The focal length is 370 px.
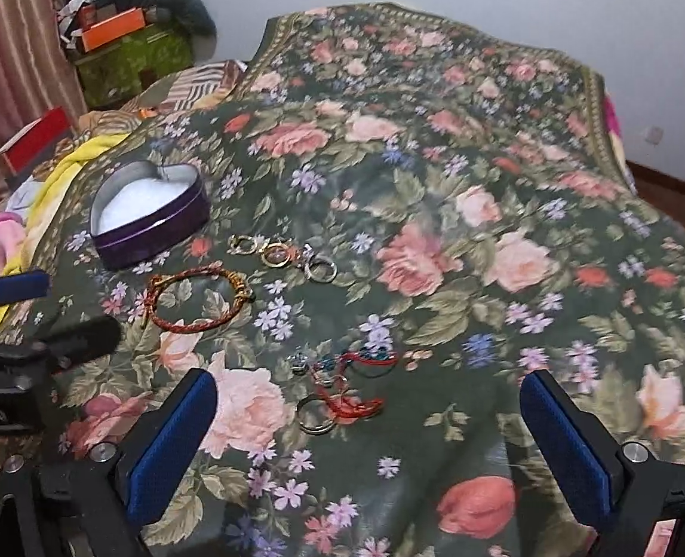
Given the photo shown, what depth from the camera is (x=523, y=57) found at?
0.608 m

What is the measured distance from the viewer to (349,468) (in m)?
0.148

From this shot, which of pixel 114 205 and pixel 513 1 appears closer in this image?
pixel 114 205

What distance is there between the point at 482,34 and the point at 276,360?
2.691 ft

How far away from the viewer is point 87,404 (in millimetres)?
166

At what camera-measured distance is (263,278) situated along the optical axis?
237 millimetres

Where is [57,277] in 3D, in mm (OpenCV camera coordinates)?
(-232, 0, 234)

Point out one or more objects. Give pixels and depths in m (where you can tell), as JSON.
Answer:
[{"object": "red bracelet", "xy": [198, 304]}, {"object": "open heart box", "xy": [150, 220], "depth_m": 0.234}]

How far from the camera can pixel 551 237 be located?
20.3 centimetres

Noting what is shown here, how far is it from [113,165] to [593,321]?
438mm

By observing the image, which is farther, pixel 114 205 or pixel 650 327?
pixel 114 205

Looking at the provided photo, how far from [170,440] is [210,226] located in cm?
21.9

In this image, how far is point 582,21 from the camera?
947 millimetres

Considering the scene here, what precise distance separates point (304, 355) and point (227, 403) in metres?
0.050

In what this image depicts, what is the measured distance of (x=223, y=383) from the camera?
186 millimetres

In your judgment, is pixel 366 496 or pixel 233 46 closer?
pixel 366 496

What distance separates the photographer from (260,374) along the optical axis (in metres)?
0.191

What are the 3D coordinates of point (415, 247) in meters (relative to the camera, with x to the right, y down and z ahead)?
(0.050, -0.021, 0.248)
